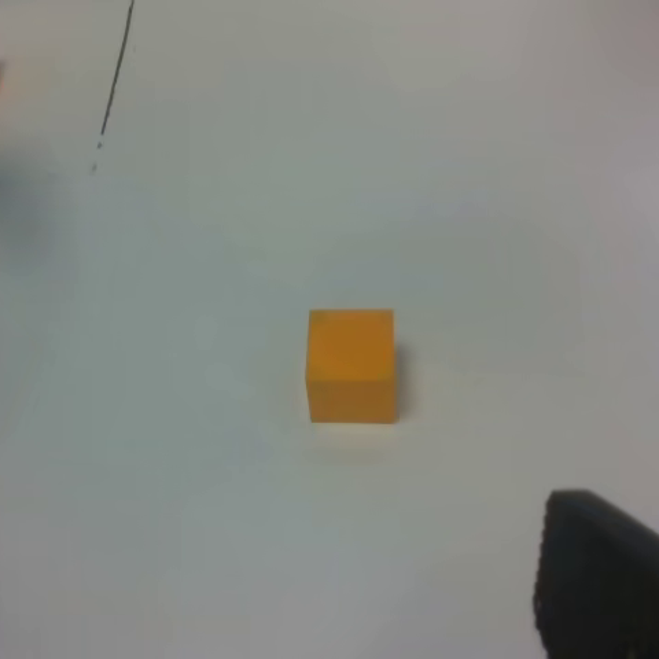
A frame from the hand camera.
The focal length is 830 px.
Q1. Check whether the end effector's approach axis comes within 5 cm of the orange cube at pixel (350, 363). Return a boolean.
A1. False

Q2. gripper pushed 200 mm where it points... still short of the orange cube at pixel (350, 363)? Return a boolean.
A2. True

